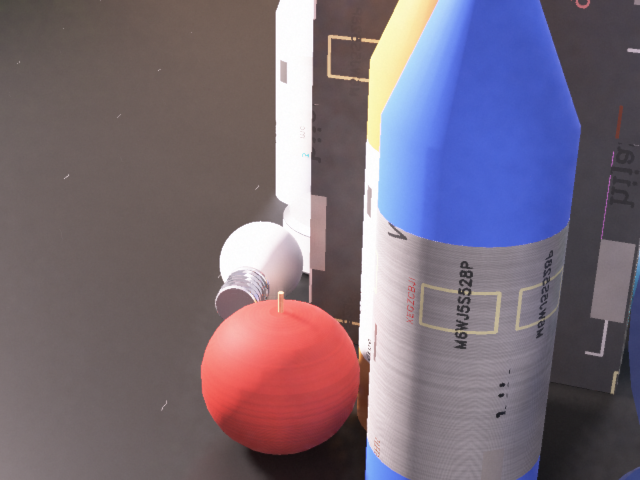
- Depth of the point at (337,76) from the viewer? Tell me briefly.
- About 564mm from the camera.
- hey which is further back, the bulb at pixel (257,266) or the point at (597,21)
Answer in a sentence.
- The bulb at pixel (257,266) is more distant.
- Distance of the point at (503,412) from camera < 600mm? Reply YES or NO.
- YES.
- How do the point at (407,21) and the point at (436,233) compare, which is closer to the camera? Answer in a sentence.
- The point at (436,233) is nearer the lens.
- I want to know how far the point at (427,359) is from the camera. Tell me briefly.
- Roughly 423mm.
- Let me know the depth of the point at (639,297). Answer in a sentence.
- That's 425mm.
